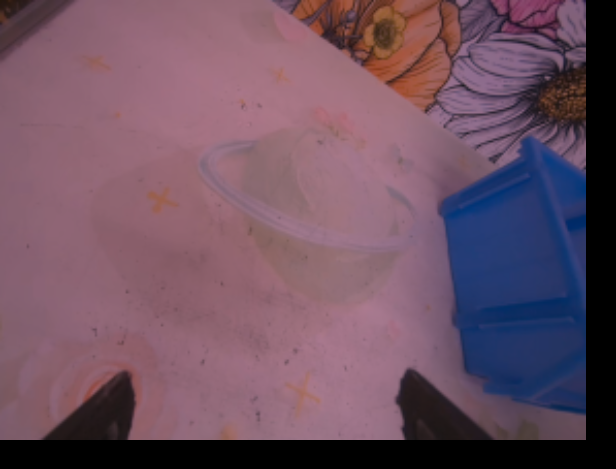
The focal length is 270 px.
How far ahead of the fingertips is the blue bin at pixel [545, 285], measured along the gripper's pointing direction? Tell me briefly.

Something like 0.130 meters.

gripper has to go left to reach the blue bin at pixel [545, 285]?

No.

